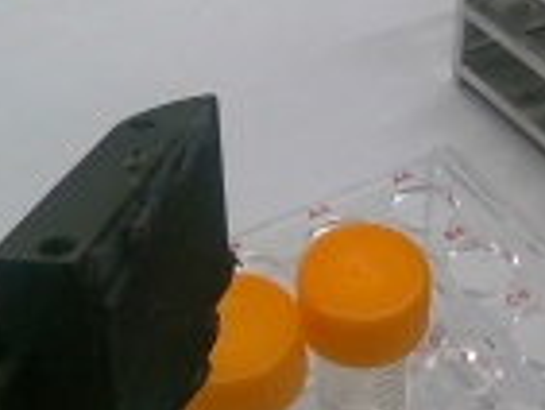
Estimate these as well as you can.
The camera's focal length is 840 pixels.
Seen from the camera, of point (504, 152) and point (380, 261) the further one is point (504, 152).
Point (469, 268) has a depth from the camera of 19.5 cm.
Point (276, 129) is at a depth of 35.1 cm.
